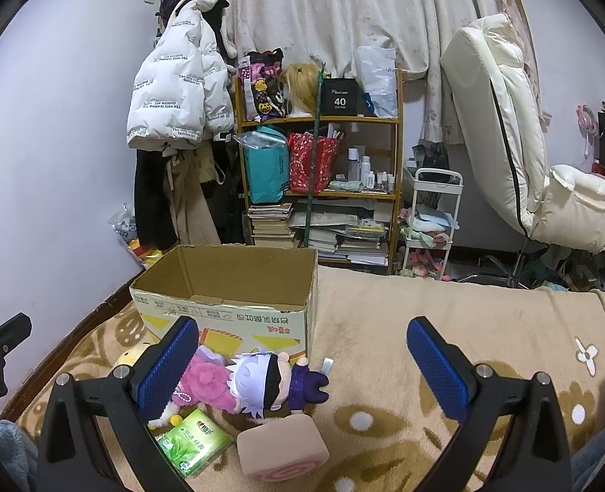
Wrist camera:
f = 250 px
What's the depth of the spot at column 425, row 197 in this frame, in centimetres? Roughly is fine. Around 104 centimetres
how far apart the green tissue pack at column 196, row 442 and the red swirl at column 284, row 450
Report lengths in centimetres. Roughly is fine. Around 10 centimetres
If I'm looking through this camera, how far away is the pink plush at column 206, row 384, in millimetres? Around 231 millimetres
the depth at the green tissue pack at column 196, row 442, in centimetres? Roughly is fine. Around 18 centimetres
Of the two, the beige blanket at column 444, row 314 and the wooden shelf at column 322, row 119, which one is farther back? The wooden shelf
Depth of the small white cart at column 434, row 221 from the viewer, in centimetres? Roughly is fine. Around 88 centimetres
